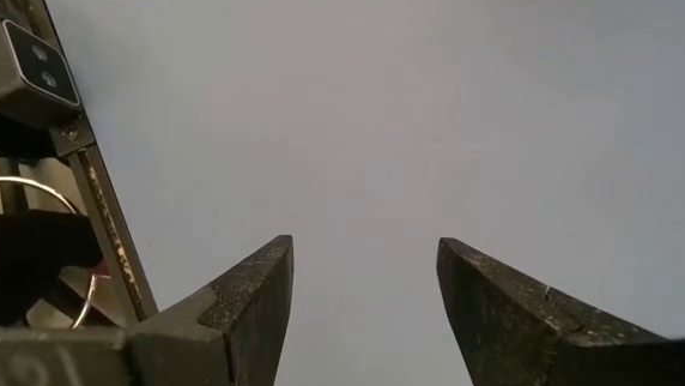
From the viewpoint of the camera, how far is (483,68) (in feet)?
0.808

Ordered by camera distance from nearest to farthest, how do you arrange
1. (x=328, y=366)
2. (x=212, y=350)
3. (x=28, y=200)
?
(x=212, y=350)
(x=328, y=366)
(x=28, y=200)

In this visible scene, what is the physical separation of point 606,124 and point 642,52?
0.056m

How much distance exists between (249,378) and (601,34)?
0.960 ft

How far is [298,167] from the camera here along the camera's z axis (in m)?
0.231

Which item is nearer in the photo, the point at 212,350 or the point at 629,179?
the point at 212,350

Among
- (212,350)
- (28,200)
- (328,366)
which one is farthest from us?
(28,200)

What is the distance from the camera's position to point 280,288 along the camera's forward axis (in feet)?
0.300

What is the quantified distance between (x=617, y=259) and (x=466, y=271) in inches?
7.89

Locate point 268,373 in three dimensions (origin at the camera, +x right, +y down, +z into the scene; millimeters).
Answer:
(-16, 39, 84)

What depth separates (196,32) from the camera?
0.247 meters

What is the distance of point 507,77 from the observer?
246 millimetres

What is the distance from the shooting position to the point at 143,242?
0.227m

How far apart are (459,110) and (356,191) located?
0.268 feet

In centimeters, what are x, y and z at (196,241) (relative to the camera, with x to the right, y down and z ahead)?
(-8.5, 2.8, 22.3)

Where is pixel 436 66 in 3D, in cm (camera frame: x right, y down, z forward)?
(5.9, -8.0, 24.6)

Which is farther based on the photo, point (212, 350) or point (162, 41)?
point (162, 41)

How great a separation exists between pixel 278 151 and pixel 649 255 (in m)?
0.231

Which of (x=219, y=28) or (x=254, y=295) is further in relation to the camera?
(x=219, y=28)

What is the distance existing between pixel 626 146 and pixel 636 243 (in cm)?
6.0

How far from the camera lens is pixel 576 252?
0.234m

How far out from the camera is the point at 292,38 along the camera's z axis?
0.248 metres

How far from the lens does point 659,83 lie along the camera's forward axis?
0.819ft
